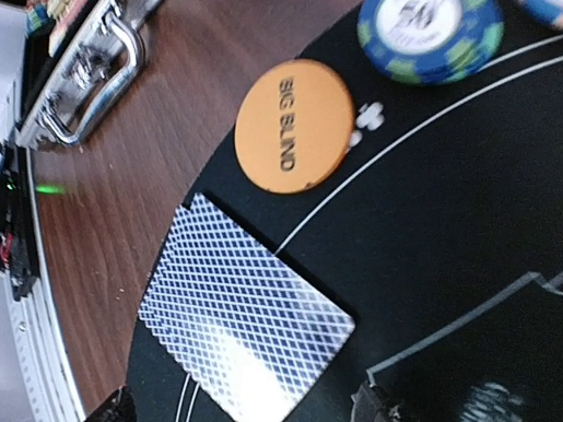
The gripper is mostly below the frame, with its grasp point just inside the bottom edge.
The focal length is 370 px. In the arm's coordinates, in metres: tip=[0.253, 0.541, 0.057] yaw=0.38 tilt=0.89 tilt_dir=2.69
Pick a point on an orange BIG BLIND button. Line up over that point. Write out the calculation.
Orange BIG BLIND button: at (295, 120)
Where the gripper would land: (308, 383)
Error right in the image ≈ 0.004 m
Error up in the image ≈ 0.091 m
Image right, in the arm's axes = (cos(yaw), sin(yaw)) = (cos(0.38), sin(0.38)) = (0.929, 0.371)
Image up, in the arm's axes = (-sin(yaw), cos(yaw)) = (-0.371, 0.929)
Move = error right × image right + error up × image up = 0.004 × (0.929, 0.371) + 0.091 × (-0.371, 0.929) = (-0.030, 0.086) m
New position = tip + move = (0.253, 0.541) + (-0.030, 0.086) = (0.223, 0.627) m
Length of the move = √((-0.030)² + 0.086²) = 0.091 m
Lined up before moving (within 0.02 m)? 0.091 ≥ 0.02, so no
